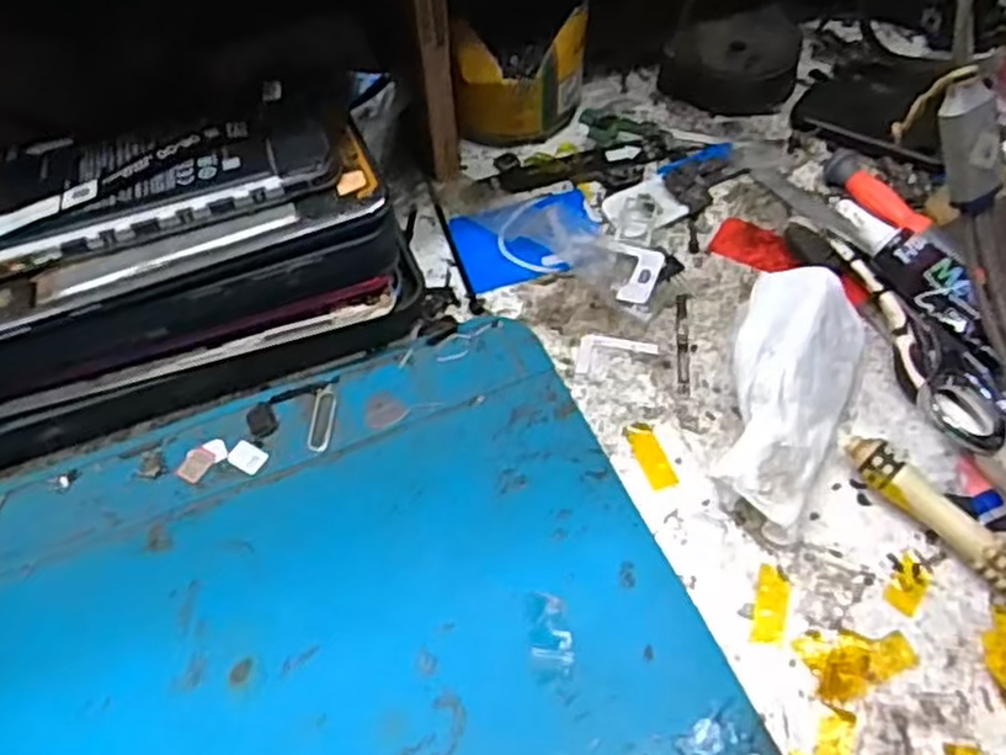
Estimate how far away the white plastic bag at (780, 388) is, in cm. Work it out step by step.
Edge pixels: (829, 270), (742, 506)
Physical size ≈ 8.6 cm
Apparent size = √((829 − 742)² + (506 − 270)²) = 252 px
Focal length ≈ 870 px
Depth = focal length × physical size / apparent size = 870 × 8.6 / 252 = 29.7 cm
